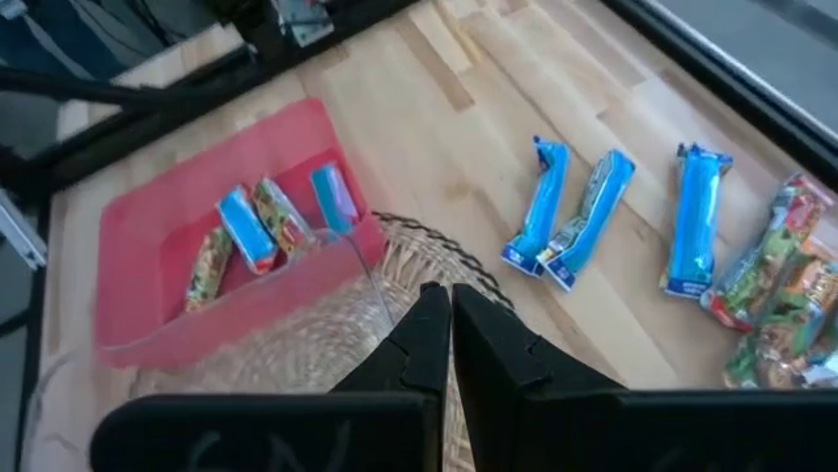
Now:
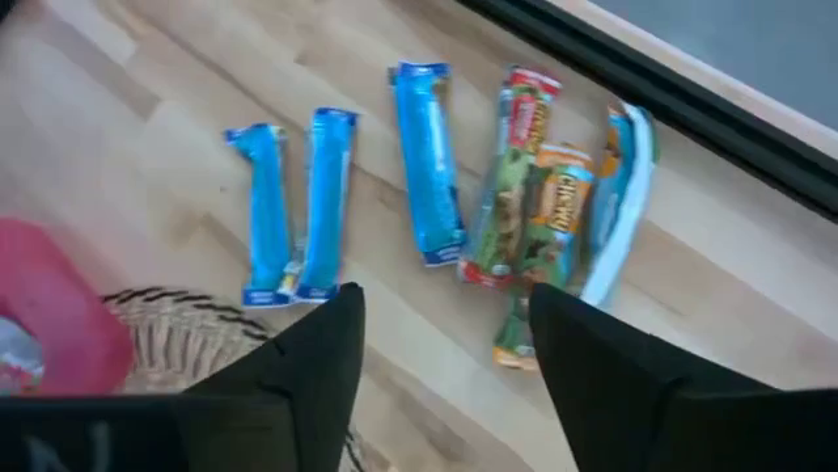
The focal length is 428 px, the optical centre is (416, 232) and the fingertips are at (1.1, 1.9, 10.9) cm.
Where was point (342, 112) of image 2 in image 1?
[627, 159]
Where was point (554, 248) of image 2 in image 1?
[807, 314]
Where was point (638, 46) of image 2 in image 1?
out of view
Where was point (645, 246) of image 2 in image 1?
out of view
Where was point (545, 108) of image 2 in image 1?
[819, 211]
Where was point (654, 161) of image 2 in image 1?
out of view
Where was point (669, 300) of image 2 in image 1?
out of view
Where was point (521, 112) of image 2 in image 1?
[801, 206]
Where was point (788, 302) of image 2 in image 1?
out of view
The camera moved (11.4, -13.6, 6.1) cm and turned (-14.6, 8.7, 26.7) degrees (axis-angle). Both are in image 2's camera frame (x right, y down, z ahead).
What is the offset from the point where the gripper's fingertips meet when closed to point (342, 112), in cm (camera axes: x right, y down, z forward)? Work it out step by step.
Match in image 1: (627, 159)
Lens distortion: small
Corrected for the turn = (627, 159) rotated by (14.6, -8.7, -26.7) degrees = (488, -30)
Disparity in x = 488 - 342 = 146 px
Pixels from centre = 488 - 416 = 72 px
Depth = (focal length × move right - pixels from centre × move ahead) / disparity = (428 × 11.4 - 72 × 6.1) / 146 = (4879.2 - 439.2) / 146 = 4440 / 146 = 30.4 cm
Right of the camera = (x - centre x) × depth / focal length = (342 - 416) × 30.4 / 428 = -5.3 cm
Down from the camera = (y - centre y) × depth / focal length = (112 - 232) × 30.4 / 428 = -8.5 cm
Offset = (right, down, depth) - fingertips = (-5.3, -8.5, 30.4) - (1.1, 1.9, 10.9) = (-6.4, -10.4, 19.5) cm
Would the fingertips close on that exact spot? no
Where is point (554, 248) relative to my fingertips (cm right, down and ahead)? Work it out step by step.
Match in image 1: (807, 314)
Lens distortion: small
Corrected for the turn = (807, 314) rotated by (14.6, -8.7, -26.7) degrees = (685, 50)
Disparity in y = 50 - 248 = -198 px
Pixels from centre = 50 - 232 = -182 px
Depth = (focal length × move down - pixels from centre × move ahead) / disparity = (428 × (-13.6) - (-182) × 6.1) / (-198) = (-5820.8 - (-1110.2)) / (-198) = -4710.6 / (-198) = 23.8 cm
Right of the camera = (x - centre x) × depth / focal length = (554 - 416) × 23.8 / 428 = 7.7 cm
Down from the camera = (y - centre y) × depth / focal length = (248 - 232) × 23.8 / 428 = 0.9 cm
Offset = (right, down, depth) - fingertips = (7.7, 0.9, 23.8) - (1.1, 1.9, 10.9) = (6.6, -1.0, 12.9) cm
Would the fingertips close on that exact spot? no
